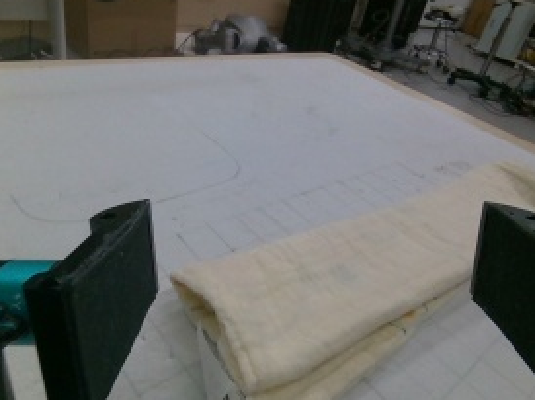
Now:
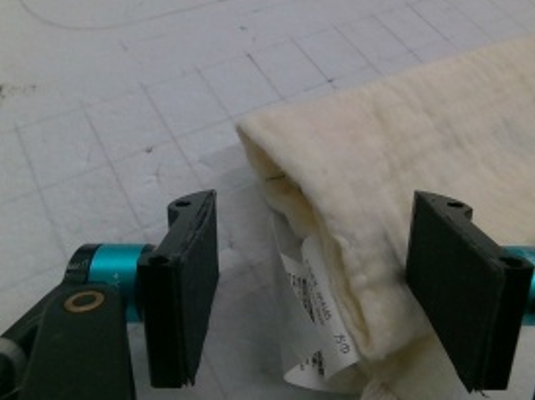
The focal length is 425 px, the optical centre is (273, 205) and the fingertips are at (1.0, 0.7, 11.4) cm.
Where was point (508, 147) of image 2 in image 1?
[339, 280]
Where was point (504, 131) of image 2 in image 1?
[337, 271]
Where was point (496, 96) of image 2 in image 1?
[332, 252]
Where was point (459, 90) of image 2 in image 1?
[309, 250]
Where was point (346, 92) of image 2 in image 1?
[241, 256]
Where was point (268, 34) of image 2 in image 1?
[191, 222]
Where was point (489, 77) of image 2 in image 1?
[327, 241]
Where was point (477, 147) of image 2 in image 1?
[320, 280]
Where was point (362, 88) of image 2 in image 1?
[251, 253]
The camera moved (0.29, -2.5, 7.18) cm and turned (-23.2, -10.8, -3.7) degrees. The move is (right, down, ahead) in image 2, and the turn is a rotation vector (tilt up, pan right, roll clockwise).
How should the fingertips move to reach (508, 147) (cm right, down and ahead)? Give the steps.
In image 1: (339, 280)
Lens distortion: small
Corrected for the turn = (339, 280) rotated by (23.2, 10.8, 3.7) degrees = (427, 112)
Parallax in x = 427 - 508 = -81 px
Pixels from centre = 427 - 273 = 154 px
Depth = (focal length * move right - pixels from centre * move ahead) / parallax = (425 * 0.29 - 154 * 7.18) / (-81) = (123.25 - 1105.72) / (-81) = -982.47 / (-81) = 12.1 cm
Right of the camera = (x - centre x) * depth / focal length = (508 - 273) * 12.1 / 425 = 6.7 cm
Down from the camera = (y - centre y) * depth / focal length = (147 - 205) * 12.1 / 425 = -1.7 cm
From the fingertips = (right, down, depth) - fingertips = (6.7, -1.7, 12.1) - (1.0, 0.7, 11.4) = (5.7, -2.4, 0.7) cm
Would the fingertips close on that exact spot? no
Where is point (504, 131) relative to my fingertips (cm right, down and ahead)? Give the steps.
In image 1: (337, 271)
Lens distortion: small
Corrected for the turn = (337, 271) rotated by (23.2, 10.8, 3.7) degrees = (426, 102)
Parallax in x = 426 - 504 = -78 px
Pixels from centre = 426 - 273 = 153 px
Depth = (focal length * move right - pixels from centre * move ahead) / parallax = (425 * 0.29 - 153 * 7.18) / (-78) = (123.25 - 1098.54) / (-78) = -975.29 / (-78) = 12.5 cm
Right of the camera = (x - centre x) * depth / focal length = (504 - 273) * 12.5 / 425 = 6.8 cm
Down from the camera = (y - centre y) * depth / focal length = (131 - 205) * 12.5 / 425 = -2.2 cm
From the fingertips = (right, down, depth) - fingertips = (6.8, -2.2, 12.5) - (1.0, 0.7, 11.4) = (5.8, -2.9, 1.1) cm
Would the fingertips close on that exact spot? no
